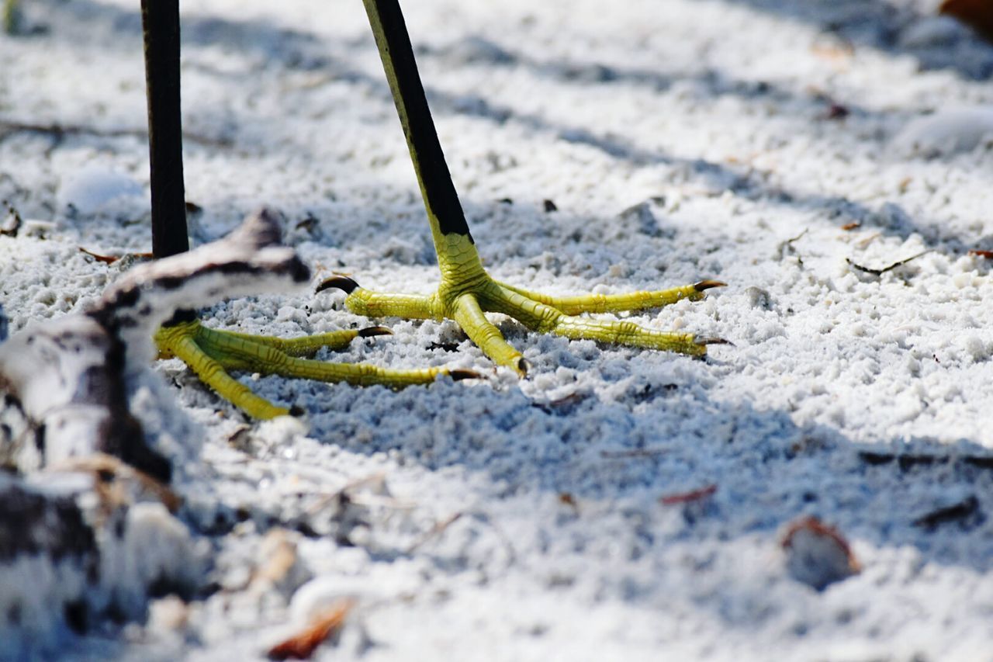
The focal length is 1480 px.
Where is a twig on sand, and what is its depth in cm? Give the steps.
Position in the image: (885, 268)
Edge pixels: (853, 268), (929, 251)
Apparent span = √((929 - 853)² + (268 - 251)²) = 78 px
Real span ≈ 2.6 cm
Depth = focal length · real span / apparent span = 1480 · 2.6 / 78 = 49.3 cm
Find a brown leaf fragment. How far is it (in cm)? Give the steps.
Position in the image: (314, 633)
Edge pixels: (270, 659), (354, 602)
Apparent span = √((354 - 270)² + (659 - 602)²) = 102 px
Real span ≈ 2.3 cm
Depth = focal length · real span / apparent span = 1480 · 2.3 / 102 = 33.4 cm
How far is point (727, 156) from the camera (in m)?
0.609
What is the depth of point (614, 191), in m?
0.582
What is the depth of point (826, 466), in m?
0.385
